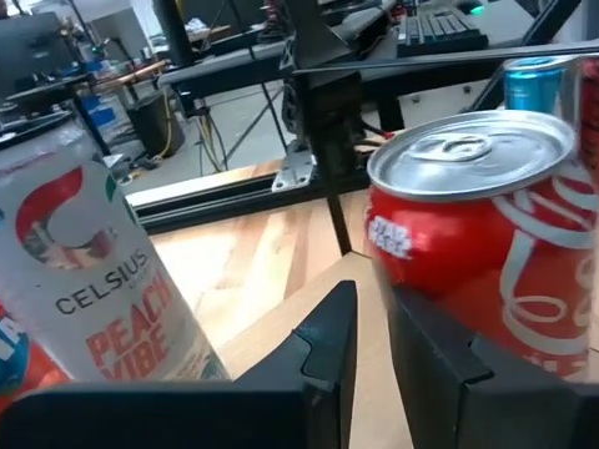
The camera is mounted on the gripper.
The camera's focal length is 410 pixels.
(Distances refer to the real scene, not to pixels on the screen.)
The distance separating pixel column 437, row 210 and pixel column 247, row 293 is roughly 30.2 cm.
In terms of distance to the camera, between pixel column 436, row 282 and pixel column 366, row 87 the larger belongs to pixel column 366, row 87.
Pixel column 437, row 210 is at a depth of 9.5 cm.
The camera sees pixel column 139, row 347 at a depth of 17.0 cm.
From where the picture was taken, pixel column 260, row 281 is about 39.0 cm away.
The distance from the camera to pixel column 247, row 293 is 37.8 cm.
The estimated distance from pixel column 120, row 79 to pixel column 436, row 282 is 463.9 cm.
